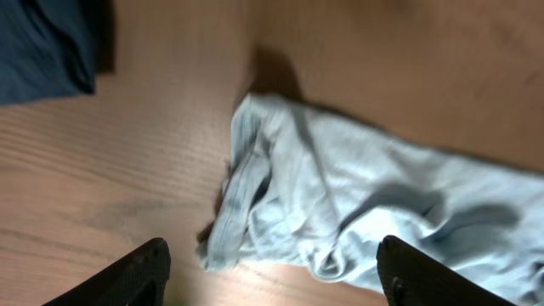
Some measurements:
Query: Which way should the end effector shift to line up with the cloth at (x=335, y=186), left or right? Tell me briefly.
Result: The cloth at (x=335, y=186) is positioned to the gripper's right.
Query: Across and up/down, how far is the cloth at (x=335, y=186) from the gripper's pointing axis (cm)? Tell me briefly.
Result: You'd move 5.3 centimeters to the right and 5.6 centimeters down.
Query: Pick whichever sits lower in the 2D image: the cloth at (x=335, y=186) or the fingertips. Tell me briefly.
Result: In the 2D image, the fingertips appear lower than the cloth at (x=335, y=186).
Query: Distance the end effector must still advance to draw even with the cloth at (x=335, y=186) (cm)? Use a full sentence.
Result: Along the gripper's pointing direction, the cloth at (x=335, y=186) lies ahead of the fingertips by 12.7 centimeters.
